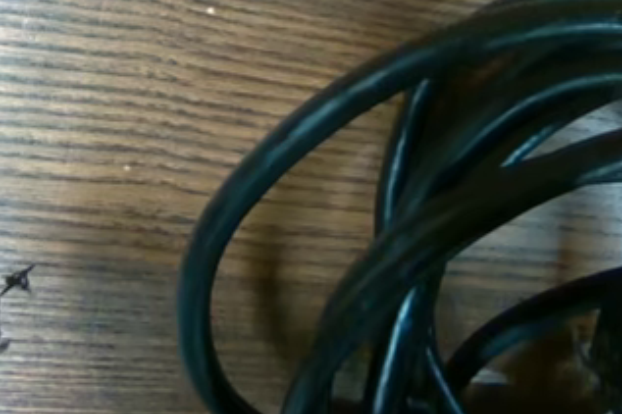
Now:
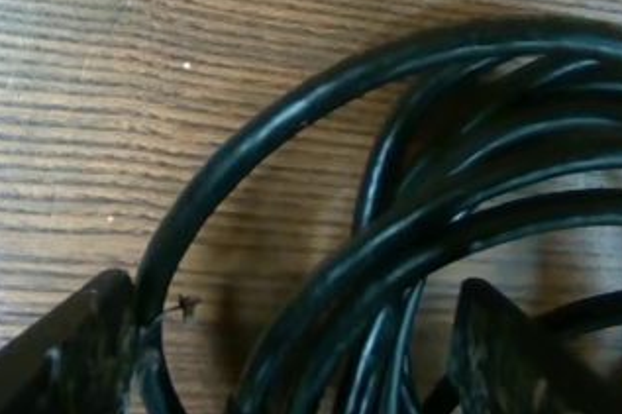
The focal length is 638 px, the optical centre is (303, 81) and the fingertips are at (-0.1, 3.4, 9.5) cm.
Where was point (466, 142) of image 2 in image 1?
[493, 99]
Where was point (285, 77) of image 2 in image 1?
[312, 26]
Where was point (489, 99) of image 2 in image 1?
[526, 52]
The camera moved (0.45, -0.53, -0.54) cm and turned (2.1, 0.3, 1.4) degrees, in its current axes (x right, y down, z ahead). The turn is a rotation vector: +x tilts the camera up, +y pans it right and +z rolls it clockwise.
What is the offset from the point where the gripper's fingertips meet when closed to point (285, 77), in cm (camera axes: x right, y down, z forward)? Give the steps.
Same point in image 1: (312, 26)
Lens distortion: small
Without the rotation = (312, 26) rotated by (-2.1, -0.3, -1.4) degrees = (308, 49)
Parallax in y = 49 − 77 = -28 px
Pixels from centre = 49 − 81 = -32 px
Depth = (focal length × move down − pixels from centre × move ahead) ÷ parallax = (638 × (-0.53) − (-32) × (-0.54)) ÷ (-28) = (-338.14 − 17.28) ÷ (-28) = -355.42 ÷ (-28) = 12.7 cm
Right of the camera = (x − centre x) × depth ÷ focal length = (285 − 303) × 12.7 ÷ 638 = -0.4 cm
Down from the camera = (y − centre y) × depth ÷ focal length = (77 − 81) × 12.7 ÷ 638 = -0.1 cm
Offset = (right, down, depth) − fingertips = (-0.4, -0.1, 12.7) − (-0.1, 3.4, 9.5) = (-0.3, -3.5, 3.2) cm
Is that point where the fingertips would close? no
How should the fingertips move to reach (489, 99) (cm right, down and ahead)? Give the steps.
Same point in image 1: (526, 52)
Lens distortion: small
Without the rotation = (526, 52) rotated by (-2.1, -0.3, -1.4) degrees = (522, 70)
Parallax in x = 522 − 489 = 33 px
Pixels from centre = 522 − 303 = 219 px
Depth = (focal length × move right − pixels from centre × move ahead) ÷ parallax = (638 × 0.45 − 219 × (-0.54)) ÷ 33 = (287.1 − (-118.26)) ÷ 33 = 405.36 ÷ 33 = 12.3 cm
Right of the camera = (x − centre x) × depth ÷ focal length = (489 − 303) × 12.3 ÷ 638 = 3.6 cm
Down from the camera = (y − centre y) × depth ÷ focal length = (99 − 81) × 12.3 ÷ 638 = 0.3 cm
Offset = (right, down, depth) − fingertips = (3.6, 0.3, 12.3) − (-0.1, 3.4, 9.5) = (3.7, -3.1, 2.8) cm
Is that point where the fingertips would close? no
